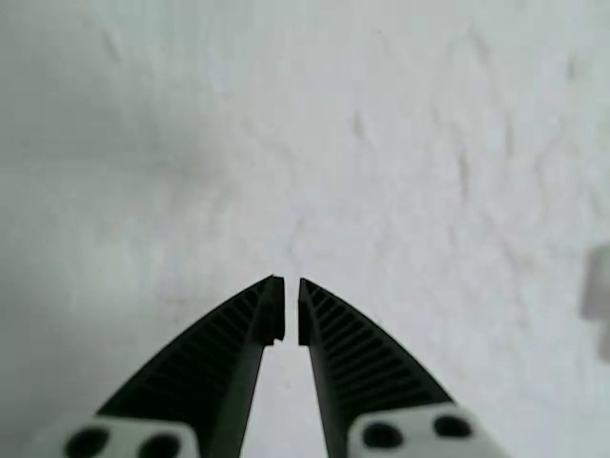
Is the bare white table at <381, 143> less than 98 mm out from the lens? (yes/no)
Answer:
No.
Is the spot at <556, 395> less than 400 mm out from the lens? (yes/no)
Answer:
Yes.
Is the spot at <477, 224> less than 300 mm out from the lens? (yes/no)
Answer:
Yes.
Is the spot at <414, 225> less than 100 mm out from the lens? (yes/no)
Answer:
No.
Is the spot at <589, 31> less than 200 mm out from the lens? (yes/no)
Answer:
Yes.
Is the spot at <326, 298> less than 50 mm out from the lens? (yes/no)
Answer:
No.
